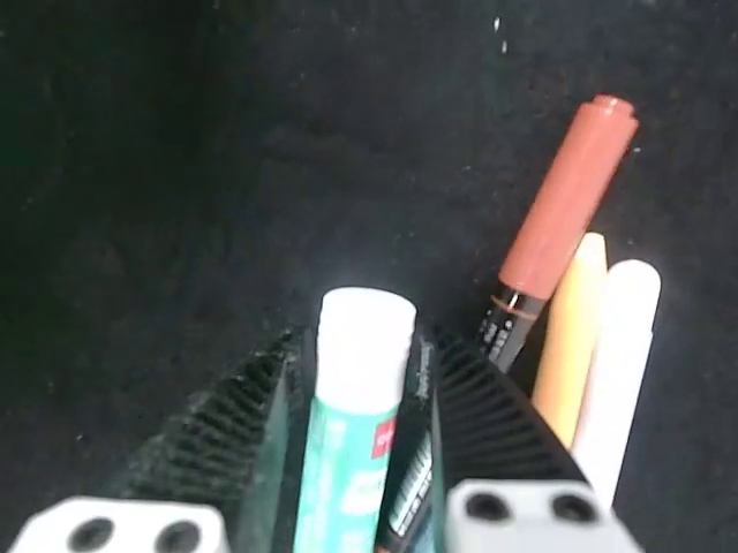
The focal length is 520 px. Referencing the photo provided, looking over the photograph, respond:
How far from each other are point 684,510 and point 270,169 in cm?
14.3

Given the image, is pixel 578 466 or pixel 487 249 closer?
pixel 578 466

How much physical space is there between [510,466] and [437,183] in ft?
0.196

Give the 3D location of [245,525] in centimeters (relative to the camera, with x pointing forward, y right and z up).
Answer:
(8.2, -1.8, -4.0)

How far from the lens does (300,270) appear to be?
0.121 metres

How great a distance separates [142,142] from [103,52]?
0.019 metres

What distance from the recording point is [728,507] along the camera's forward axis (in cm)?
14.4

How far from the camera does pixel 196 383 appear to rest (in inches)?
5.06

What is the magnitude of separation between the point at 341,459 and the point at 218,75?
8.7 centimetres

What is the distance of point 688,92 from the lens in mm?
111

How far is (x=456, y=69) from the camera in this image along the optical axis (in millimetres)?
109

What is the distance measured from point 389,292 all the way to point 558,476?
54 mm

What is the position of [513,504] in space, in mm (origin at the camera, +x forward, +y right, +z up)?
(77, 22, -34)

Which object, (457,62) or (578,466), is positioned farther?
(457,62)

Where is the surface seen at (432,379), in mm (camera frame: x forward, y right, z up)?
(108, 14, -23)

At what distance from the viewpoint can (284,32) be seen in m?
0.106

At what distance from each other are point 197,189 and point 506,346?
7.7 centimetres

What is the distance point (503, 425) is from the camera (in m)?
0.095

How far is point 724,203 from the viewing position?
0.119 meters

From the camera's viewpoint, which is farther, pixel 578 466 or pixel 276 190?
pixel 276 190

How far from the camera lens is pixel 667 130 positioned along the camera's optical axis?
0.114m
